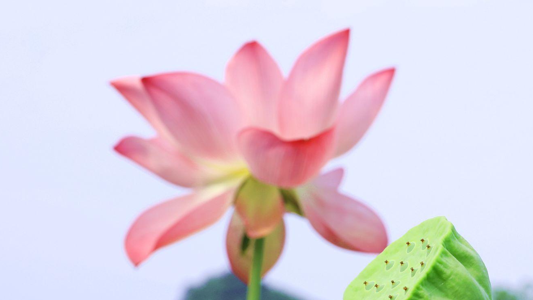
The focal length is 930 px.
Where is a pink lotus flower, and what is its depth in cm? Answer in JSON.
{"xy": [254, 151], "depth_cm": 75.9}
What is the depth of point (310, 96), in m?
0.78
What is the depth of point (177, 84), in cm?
76.4
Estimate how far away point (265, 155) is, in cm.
76.0
